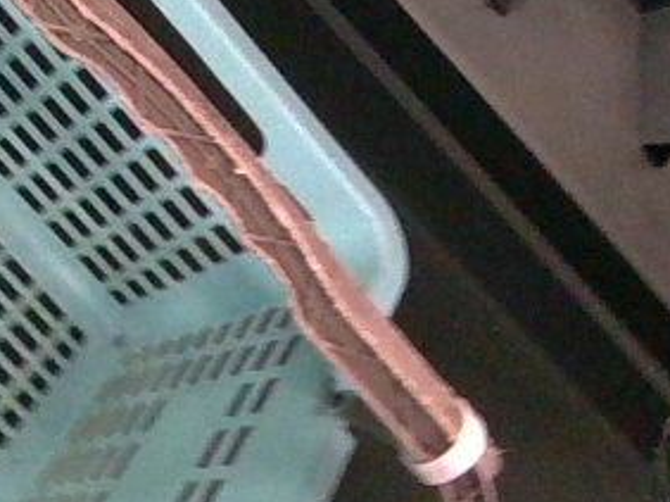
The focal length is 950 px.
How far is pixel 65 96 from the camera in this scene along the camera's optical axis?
485 mm

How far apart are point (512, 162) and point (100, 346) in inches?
19.15

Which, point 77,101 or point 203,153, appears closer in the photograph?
point 203,153

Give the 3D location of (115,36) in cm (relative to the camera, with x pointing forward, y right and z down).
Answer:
(21.7, -5.2, -5.0)

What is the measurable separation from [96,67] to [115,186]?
29.2cm

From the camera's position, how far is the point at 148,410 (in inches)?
19.48

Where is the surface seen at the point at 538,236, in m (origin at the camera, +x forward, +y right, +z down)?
(0.861, 0.173, -0.013)

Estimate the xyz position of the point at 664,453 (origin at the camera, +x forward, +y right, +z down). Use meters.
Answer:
(0.108, 0.034, 0.021)

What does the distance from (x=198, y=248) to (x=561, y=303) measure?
0.45 metres

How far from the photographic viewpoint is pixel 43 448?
49.7cm

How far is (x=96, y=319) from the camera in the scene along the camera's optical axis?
0.55 metres

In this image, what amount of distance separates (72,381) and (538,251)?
46.2cm

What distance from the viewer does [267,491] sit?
38.7 centimetres

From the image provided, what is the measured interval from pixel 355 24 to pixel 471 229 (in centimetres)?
20.6

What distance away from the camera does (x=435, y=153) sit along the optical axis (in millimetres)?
800

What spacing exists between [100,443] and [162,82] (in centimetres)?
31.0

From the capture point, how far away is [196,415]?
47.2cm

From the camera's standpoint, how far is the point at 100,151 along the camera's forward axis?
1.614ft

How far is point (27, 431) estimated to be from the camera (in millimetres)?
494
